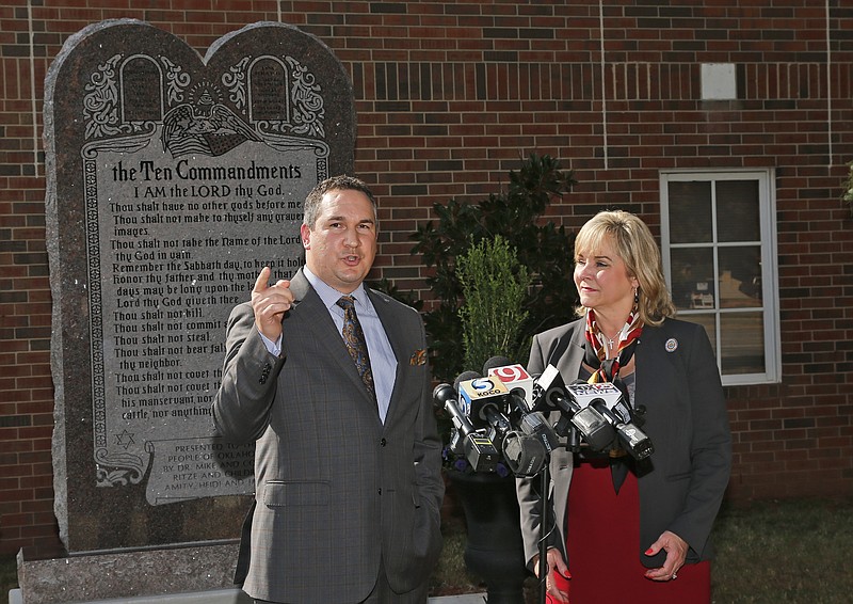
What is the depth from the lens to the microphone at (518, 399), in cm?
259.2
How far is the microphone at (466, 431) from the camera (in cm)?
249.0
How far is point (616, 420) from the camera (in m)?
2.62
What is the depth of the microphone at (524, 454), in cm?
235.5
